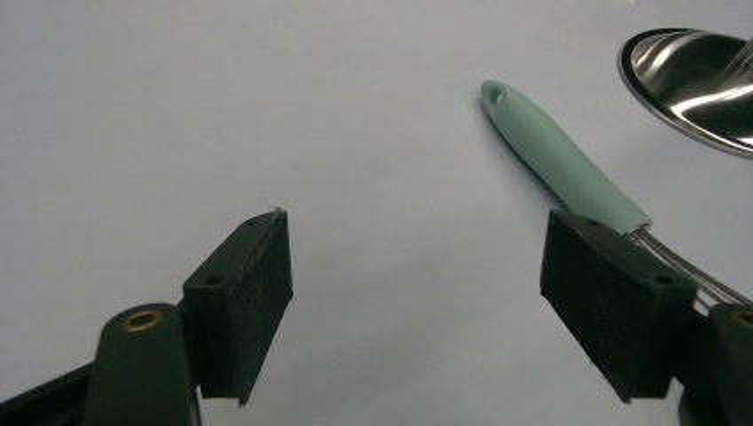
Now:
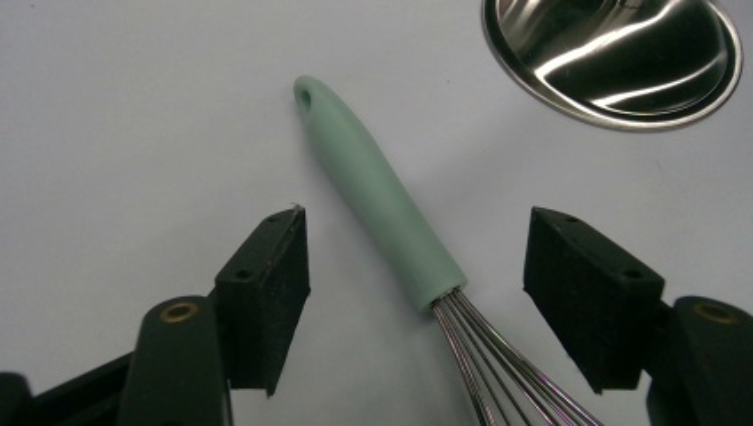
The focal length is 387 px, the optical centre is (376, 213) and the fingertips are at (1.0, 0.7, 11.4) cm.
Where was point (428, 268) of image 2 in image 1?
[617, 210]
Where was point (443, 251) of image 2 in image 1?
[625, 202]
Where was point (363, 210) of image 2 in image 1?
[551, 174]
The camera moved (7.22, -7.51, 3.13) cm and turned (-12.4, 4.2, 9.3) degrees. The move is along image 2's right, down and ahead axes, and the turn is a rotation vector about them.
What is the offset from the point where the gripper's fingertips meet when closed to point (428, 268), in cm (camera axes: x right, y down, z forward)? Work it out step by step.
Same point in image 1: (617, 210)
Lens distortion: small
Corrected for the turn = (617, 210) rotated by (12.4, -4.2, -9.3) degrees = (577, 90)
Parallax in y = 90 − 268 = -178 px
Pixels from centre = 90 − 213 = -123 px
Depth = (focal length × move down − pixels from centre × move ahead) ÷ parallax = (387 × (-7.51) − (-123) × 3.13) ÷ (-178) = (-2906.37 − (-384.99)) ÷ (-178) = -2521.38 ÷ (-178) = 14.2 cm
Right of the camera = (x − centre x) × depth ÷ focal length = (428 − 376) × 14.2 ÷ 387 = 1.9 cm
Down from the camera = (y − centre y) × depth ÷ focal length = (268 − 213) × 14.2 ÷ 387 = 2.0 cm
Offset = (right, down, depth) − fingertips = (1.9, 2.0, 14.2) − (1.0, 0.7, 11.4) = (0.9, 1.3, 2.8) cm
Would closing now pinch that exact spot? no
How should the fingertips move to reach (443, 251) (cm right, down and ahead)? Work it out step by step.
Same point in image 1: (625, 202)
Lens distortion: small
Corrected for the turn = (625, 202) rotated by (12.4, -4.2, -9.3) degrees = (584, 81)
Parallax in y = 81 − 251 = -170 px
Pixels from centre = 81 − 213 = -132 px
Depth = (focal length × move down − pixels from centre × move ahead) ÷ parallax = (387 × (-7.51) − (-132) × 3.13) ÷ (-170) = (-2906.37 − (-413.16)) ÷ (-170) = -2493.21 ÷ (-170) = 14.7 cm
Right of the camera = (x − centre x) × depth ÷ focal length = (443 − 376) × 14.7 ÷ 387 = 2.5 cm
Down from the camera = (y − centre y) × depth ÷ focal length = (251 − 213) × 14.7 ÷ 387 = 1.4 cm
Offset = (right, down, depth) − fingertips = (2.5, 1.4, 14.7) − (1.0, 0.7, 11.4) = (1.5, 0.7, 3.3) cm
Would closing now pinch that exact spot? no
